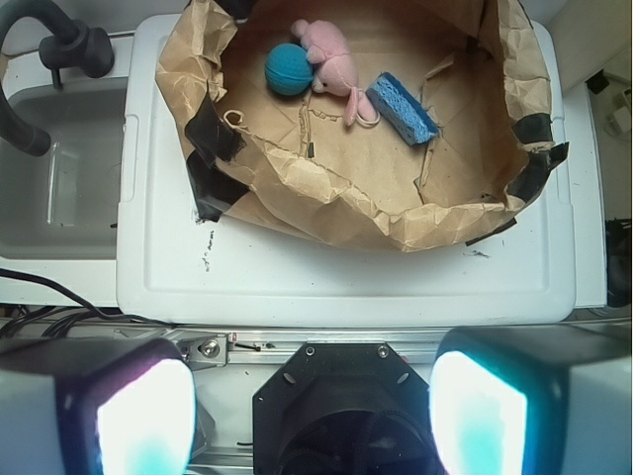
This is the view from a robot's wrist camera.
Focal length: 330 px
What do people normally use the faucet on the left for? It is used to run water into the sink.
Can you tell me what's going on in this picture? A robot gripper's camera looks down at an open brown paper bag holding a ball, a pink plush toy and a sponge, set on a white surface beside a sink.
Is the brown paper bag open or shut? Open
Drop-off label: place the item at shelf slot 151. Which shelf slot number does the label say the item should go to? Slot 151
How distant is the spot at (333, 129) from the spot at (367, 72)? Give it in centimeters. The direct distance between the spot at (367, 72) and the spot at (333, 129) works out to 7 centimeters.
